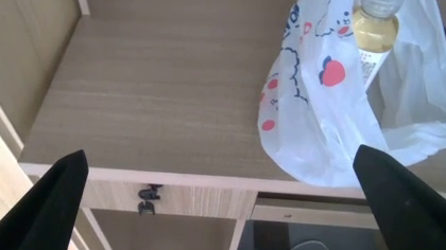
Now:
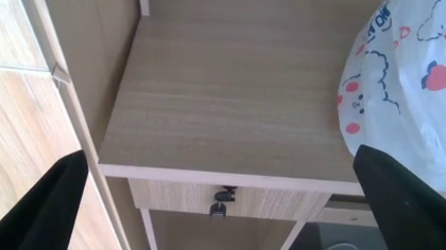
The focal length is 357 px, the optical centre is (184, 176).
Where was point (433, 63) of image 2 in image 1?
[328, 58]
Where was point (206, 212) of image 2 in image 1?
[137, 210]
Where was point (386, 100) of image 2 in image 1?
[297, 96]
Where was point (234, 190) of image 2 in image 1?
[158, 188]
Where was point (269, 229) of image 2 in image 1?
[221, 227]
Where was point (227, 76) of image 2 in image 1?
[159, 75]
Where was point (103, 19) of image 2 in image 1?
[27, 19]
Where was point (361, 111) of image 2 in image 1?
[277, 108]
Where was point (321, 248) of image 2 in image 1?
[289, 246]
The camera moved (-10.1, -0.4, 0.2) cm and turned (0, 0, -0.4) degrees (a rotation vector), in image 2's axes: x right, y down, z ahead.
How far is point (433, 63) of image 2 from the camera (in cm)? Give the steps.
Match in image 1: (328, 58)
Lens distortion: small
Corrected for the turn = (328, 58) rotated by (0, 0, 0.4) degrees = (329, 59)
Parallax in x = 329 - 433 = -104 px
Pixels from centre = 329 - 184 = 145 px
Depth = (focal length · move right - pixels from centre · move ahead) / parallax = (357 · (-10.1) - 145 · 0.2) / (-104) = (-3605.7 - 29) / (-104) = -3634.7 / (-104) = 34.9 cm
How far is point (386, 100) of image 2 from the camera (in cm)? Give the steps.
Match in image 1: (297, 96)
Lens distortion: small
Corrected for the turn = (297, 96) rotated by (0, 0, 0.4) degrees = (298, 97)
Parallax in x = 298 - 386 = -88 px
Pixels from centre = 298 - 184 = 114 px
Depth = (focal length · move right - pixels from centre · move ahead) / parallax = (357 · (-10.1) - 114 · 0.2) / (-88) = (-3605.7 - 22.8) / (-88) = -3628.5 / (-88) = 41.2 cm
